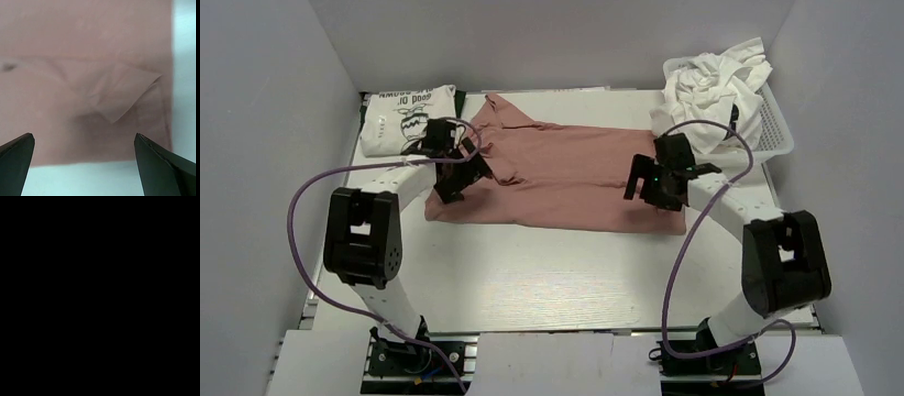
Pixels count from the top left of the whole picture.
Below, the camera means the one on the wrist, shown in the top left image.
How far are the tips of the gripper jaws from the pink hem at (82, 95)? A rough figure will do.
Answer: Approx. 6 cm
